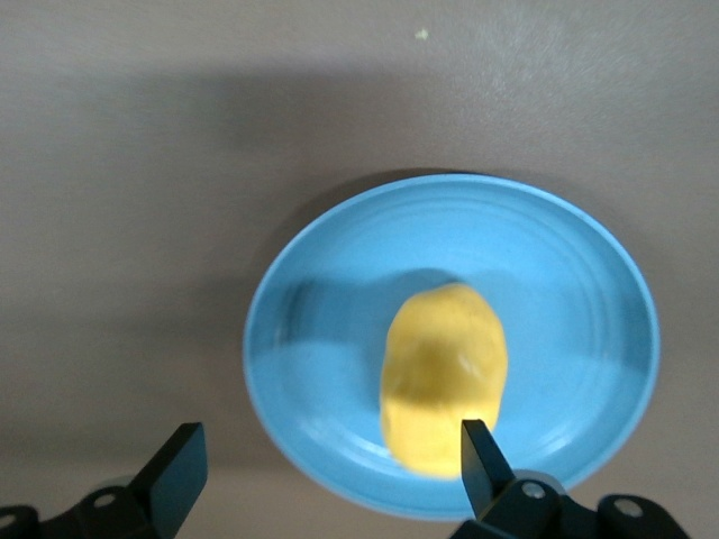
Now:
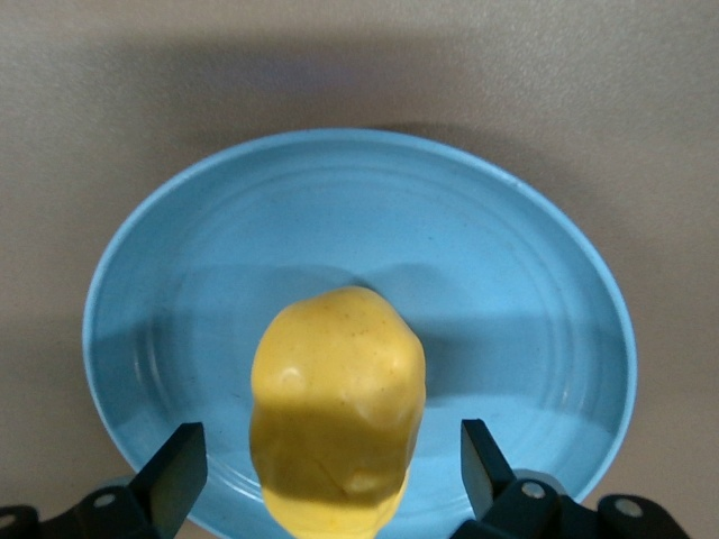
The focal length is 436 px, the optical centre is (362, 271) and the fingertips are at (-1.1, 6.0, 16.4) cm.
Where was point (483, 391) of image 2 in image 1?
[544, 355]
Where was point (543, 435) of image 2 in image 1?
[593, 378]
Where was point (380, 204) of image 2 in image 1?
[475, 226]
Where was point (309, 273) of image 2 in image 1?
[419, 273]
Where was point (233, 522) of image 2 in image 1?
[345, 472]
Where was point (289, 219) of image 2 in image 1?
[407, 234]
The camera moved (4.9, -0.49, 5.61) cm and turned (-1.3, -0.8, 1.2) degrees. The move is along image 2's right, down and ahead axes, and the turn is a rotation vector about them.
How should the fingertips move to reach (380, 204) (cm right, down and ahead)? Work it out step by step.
Same point in image 1: (475, 226)
Lens distortion: small
Without the rotation = (475, 226) rotated by (1.3, 0.8, -1.2) degrees = (481, 213)
Parallax in x = 481 - 380 = 101 px
Pixels from centre = 481 - 362 = 119 px
Depth = (focal length * move right - pixels from centre * move ahead) / parallax = (436 * 4.9 - 119 * 5.61) / 101 = (2136.4 - 667.59) / 101 = 1468.81 / 101 = 14.5 cm
Right of the camera = (x - centre x) * depth / focal length = (380 - 362) * 14.5 / 436 = 0.6 cm
Down from the camera = (y - centre y) * depth / focal length = (204 - 271) * 14.5 / 436 = -2.2 cm
Offset = (right, down, depth) - fingertips = (0.6, -2.2, 14.5) - (-1.1, 6.0, 16.4) = (1.7, -8.2, -1.9) cm
Between the fingers? no
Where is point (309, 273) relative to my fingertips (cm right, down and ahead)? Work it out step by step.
Same point in image 1: (419, 273)
Lens distortion: small
Without the rotation = (419, 273) rotated by (1.3, 0.8, -1.2) degrees = (425, 262)
Parallax in x = 425 - 309 = 116 px
Pixels from centre = 425 - 362 = 63 px
Depth = (focal length * move right - pixels from centre * move ahead) / parallax = (436 * 4.9 - 63 * 5.61) / 116 = (2136.4 - 353.43) / 116 = 1782.97 / 116 = 15.4 cm
Right of the camera = (x - centre x) * depth / focal length = (309 - 362) * 15.4 / 436 = -1.9 cm
Down from the camera = (y - centre y) * depth / focal length = (273 - 271) * 15.4 / 436 = 0.1 cm
Offset = (right, down, depth) - fingertips = (-1.9, 0.1, 15.4) - (-1.1, 6.0, 16.4) = (-0.8, -5.9, -1.0) cm
Between the fingers? no
